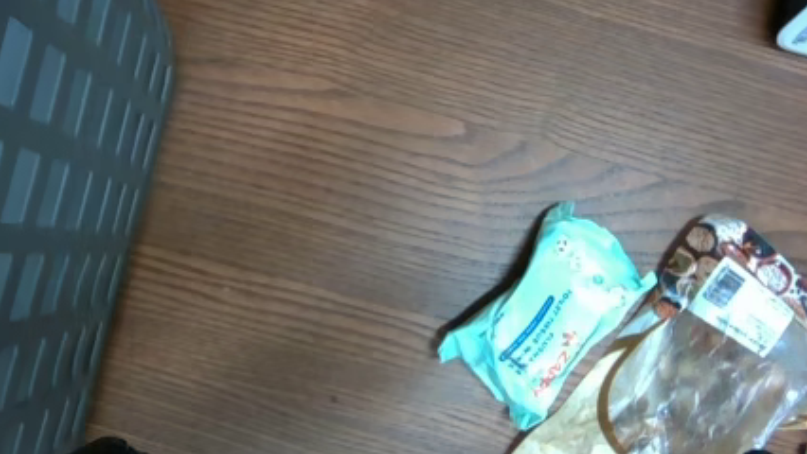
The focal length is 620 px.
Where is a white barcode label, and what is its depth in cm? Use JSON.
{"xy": [734, 303], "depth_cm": 35.7}
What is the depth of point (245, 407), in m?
0.374
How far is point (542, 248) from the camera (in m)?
0.359
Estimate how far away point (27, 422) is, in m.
0.274
